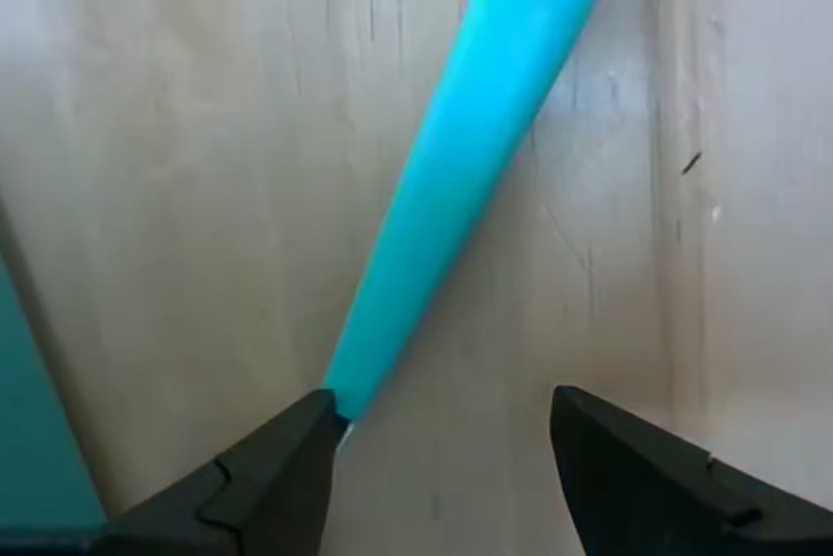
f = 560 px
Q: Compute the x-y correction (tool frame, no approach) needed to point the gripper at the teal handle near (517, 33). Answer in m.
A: right by 0.009 m, then up by 0.067 m
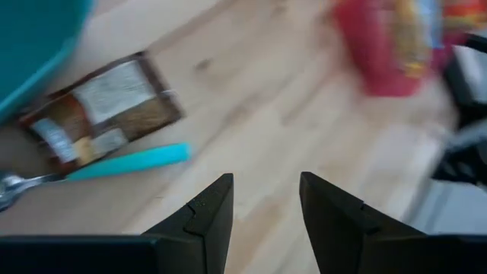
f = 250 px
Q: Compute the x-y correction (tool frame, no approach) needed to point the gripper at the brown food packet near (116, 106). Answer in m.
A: left by 0.130 m, then up by 0.007 m
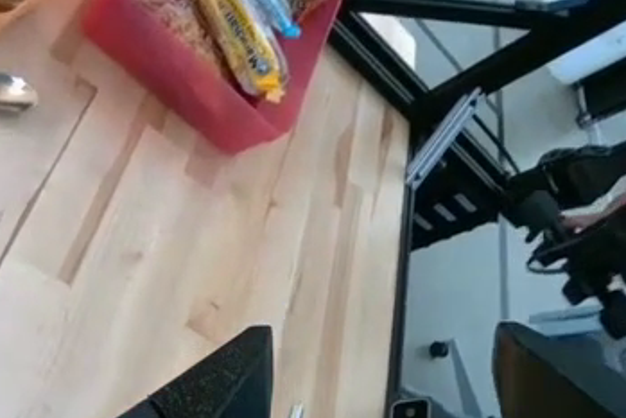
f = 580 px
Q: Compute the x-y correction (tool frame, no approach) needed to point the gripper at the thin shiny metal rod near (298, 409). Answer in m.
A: left by 0.040 m, then down by 0.240 m
